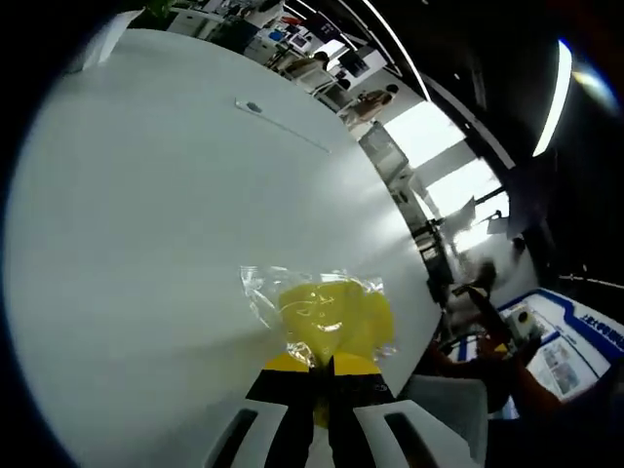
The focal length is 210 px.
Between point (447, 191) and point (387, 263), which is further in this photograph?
point (447, 191)

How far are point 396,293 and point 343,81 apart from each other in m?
2.960

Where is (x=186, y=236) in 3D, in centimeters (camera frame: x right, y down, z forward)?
(-11.2, -1.3, 14.4)

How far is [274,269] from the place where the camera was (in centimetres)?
20.2

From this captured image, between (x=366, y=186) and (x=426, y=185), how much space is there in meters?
3.983

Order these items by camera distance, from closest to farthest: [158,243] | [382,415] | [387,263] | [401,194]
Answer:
[382,415] < [158,243] < [387,263] < [401,194]

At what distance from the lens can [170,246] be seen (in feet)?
0.423

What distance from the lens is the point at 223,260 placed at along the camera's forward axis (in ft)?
0.535

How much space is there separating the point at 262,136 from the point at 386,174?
1.285 m

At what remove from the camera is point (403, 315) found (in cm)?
39.3

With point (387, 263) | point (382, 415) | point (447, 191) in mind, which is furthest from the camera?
point (447, 191)

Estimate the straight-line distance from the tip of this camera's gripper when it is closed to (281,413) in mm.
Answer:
73

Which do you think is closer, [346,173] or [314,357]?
[314,357]

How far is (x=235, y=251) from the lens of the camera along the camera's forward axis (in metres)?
0.177

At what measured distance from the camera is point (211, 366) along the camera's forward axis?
116 millimetres

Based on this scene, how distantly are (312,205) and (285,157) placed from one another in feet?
0.314

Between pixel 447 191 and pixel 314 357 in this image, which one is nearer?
pixel 314 357

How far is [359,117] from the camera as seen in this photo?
8.623 feet

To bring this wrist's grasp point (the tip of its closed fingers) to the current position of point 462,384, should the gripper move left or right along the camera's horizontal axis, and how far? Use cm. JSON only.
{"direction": "right", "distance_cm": 25.3}

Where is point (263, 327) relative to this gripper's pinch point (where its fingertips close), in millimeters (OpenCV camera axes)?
(-48, 13, 40)

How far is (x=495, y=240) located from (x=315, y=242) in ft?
12.432

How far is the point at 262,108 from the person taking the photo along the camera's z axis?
0.332m

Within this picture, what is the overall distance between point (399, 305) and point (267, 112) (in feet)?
1.578

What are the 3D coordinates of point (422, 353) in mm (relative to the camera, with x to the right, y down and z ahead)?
(231, 232, 395)

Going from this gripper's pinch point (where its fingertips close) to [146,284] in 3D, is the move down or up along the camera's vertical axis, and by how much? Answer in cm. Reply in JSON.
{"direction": "up", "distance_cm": 2.8}

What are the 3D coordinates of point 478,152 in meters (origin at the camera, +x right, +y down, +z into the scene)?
(3.230, -2.079, 2.988)

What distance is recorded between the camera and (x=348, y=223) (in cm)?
37.3
